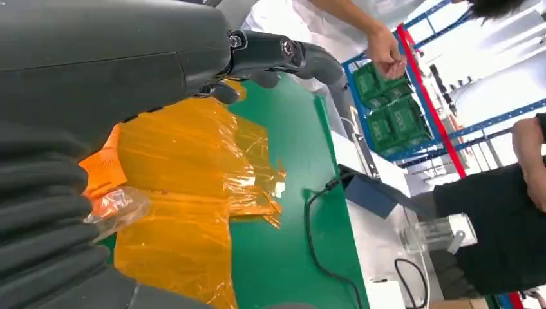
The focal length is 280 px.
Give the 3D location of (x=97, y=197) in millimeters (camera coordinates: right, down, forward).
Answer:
(-119, 28, 187)

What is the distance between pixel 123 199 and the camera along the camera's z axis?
19.6cm

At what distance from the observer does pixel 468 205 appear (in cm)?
92.4

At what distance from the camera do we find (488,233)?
86.8cm

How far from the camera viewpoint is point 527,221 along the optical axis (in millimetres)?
814

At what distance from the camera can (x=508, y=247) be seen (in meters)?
0.834

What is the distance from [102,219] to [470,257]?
107.0cm

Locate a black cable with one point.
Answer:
(309, 226)

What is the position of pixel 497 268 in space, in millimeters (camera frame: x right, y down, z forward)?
(689, 343, 848)

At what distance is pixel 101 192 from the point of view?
0.618 feet

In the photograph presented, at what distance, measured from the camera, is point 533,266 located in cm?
80.7

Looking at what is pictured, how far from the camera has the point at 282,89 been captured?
59.3 centimetres
